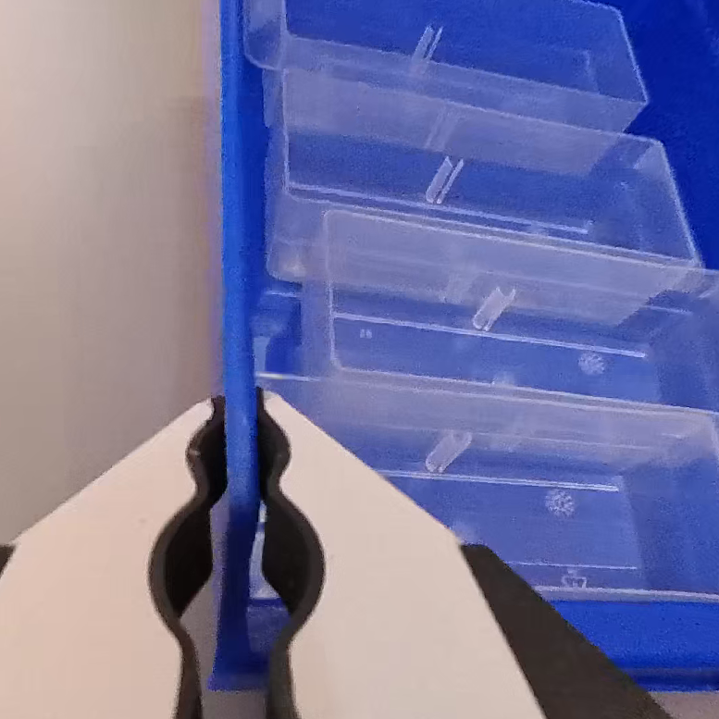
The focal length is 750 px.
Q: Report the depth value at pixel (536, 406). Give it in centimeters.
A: 22.2
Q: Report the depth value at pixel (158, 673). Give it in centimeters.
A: 7.2
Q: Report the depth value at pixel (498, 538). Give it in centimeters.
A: 23.3
